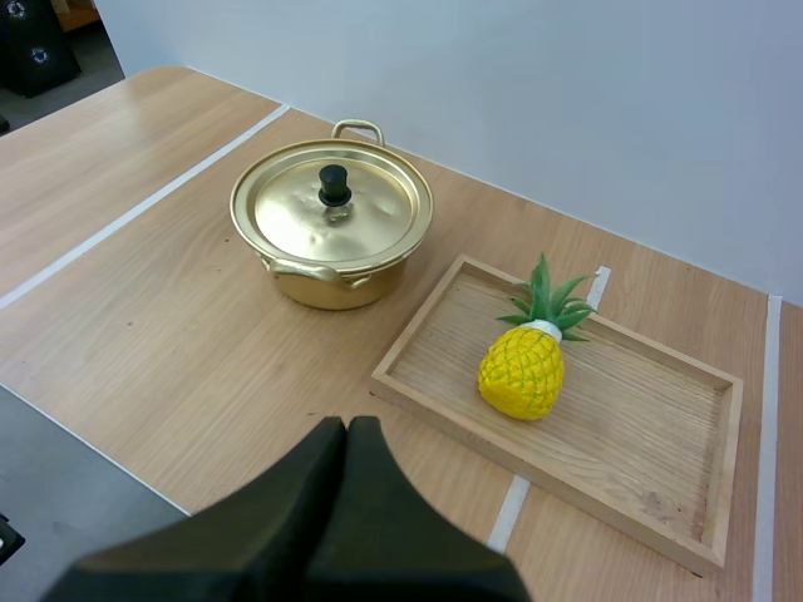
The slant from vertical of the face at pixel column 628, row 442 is 90 degrees.
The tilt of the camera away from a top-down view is 40 degrees.
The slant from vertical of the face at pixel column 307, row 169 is 80 degrees.
